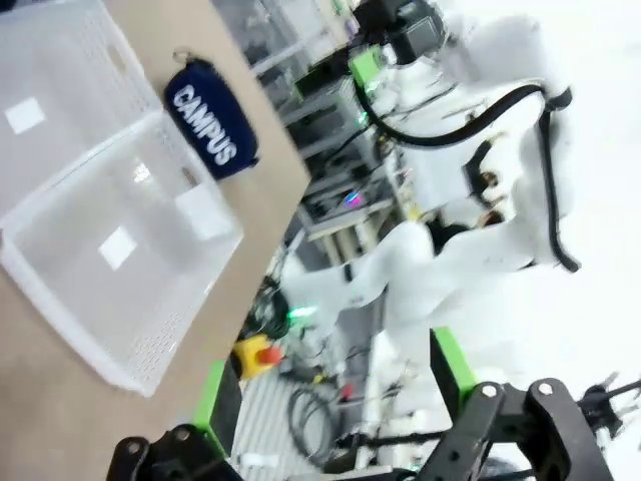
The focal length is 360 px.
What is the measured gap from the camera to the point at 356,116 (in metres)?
2.48

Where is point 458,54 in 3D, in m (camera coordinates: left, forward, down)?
(-0.180, 0.411, -0.253)

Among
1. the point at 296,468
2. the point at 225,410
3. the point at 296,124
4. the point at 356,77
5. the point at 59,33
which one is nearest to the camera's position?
the point at 225,410

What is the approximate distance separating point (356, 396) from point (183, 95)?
1.01 metres

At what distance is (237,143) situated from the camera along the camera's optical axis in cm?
58.8

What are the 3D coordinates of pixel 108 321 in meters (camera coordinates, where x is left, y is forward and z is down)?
(0.246, 0.364, 0.087)

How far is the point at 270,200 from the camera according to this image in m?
0.78

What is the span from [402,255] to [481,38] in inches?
19.74

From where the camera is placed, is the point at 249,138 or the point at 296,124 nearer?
the point at 249,138

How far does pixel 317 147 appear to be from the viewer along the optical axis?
2.62 m

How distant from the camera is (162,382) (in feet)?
1.35

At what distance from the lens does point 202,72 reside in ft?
1.71

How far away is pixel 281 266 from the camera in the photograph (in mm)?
983

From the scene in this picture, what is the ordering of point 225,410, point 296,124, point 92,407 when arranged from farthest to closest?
1. point 296,124
2. point 92,407
3. point 225,410

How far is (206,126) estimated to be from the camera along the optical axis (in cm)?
57.2

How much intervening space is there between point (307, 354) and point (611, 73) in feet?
11.38

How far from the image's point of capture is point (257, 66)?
1985 millimetres

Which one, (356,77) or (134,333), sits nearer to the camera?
(356,77)

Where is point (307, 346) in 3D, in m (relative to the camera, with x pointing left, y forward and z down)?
(0.036, 0.938, 0.264)

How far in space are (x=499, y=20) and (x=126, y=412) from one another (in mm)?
657

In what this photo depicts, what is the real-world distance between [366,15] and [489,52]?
174 millimetres

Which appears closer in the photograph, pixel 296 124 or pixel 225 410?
pixel 225 410

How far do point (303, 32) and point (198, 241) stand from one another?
12.590ft
